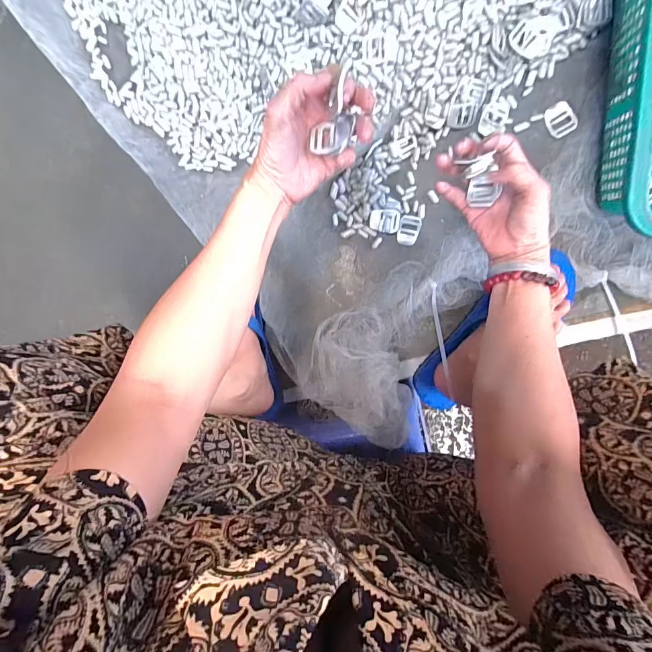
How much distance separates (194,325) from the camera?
322 millimetres

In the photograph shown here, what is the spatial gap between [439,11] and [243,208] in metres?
0.320

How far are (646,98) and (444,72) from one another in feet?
0.671

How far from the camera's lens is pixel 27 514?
189 mm

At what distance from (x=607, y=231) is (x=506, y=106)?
19.5cm

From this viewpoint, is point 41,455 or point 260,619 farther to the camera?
point 41,455

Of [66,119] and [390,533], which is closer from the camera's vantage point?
[390,533]

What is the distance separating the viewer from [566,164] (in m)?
0.463

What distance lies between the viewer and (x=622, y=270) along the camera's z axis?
484mm

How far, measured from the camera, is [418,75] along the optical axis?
1.514 feet

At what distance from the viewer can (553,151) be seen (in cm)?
47.1

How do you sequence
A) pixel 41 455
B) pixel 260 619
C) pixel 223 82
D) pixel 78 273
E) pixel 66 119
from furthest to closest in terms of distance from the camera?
pixel 78 273, pixel 66 119, pixel 223 82, pixel 41 455, pixel 260 619

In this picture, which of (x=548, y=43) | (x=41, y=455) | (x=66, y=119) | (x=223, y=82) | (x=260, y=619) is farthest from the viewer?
(x=66, y=119)

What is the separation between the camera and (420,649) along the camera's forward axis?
0.184m

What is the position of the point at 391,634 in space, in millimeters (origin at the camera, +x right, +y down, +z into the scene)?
(31, 147, 187)

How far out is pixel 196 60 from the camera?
1.647ft

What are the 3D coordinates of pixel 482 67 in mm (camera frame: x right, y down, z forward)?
(183, -303, 460)

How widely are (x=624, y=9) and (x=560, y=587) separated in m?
0.539

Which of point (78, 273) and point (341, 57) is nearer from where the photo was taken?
point (341, 57)

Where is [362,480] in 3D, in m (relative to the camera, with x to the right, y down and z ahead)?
(0.039, 0.165, 0.419)

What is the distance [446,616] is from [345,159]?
1.076 ft

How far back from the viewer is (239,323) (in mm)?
354

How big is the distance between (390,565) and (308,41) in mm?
535
